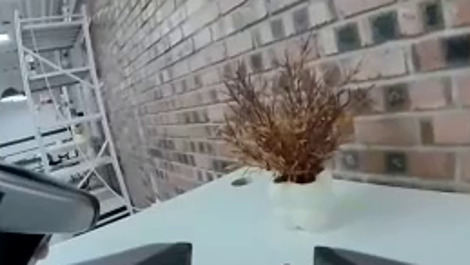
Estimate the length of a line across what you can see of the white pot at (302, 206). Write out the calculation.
True size ≈ 8.7 cm
Edge pixels: (275, 210), (331, 199)
Size in the image = √((331 − 275)² + (210 − 199)²) = 57 px
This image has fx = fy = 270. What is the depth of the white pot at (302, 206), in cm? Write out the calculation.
Distance from the camera = focal length × true size ÷ size in the image = 270 × 8.7 ÷ 57 = 41.2 cm
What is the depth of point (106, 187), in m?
2.492
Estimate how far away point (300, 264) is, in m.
0.331
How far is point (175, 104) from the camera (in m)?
1.112
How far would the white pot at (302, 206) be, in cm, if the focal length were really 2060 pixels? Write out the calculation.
Distance from the camera = focal length × true size ÷ size in the image = 2060 × 8.7 ÷ 57 = 314.4 cm
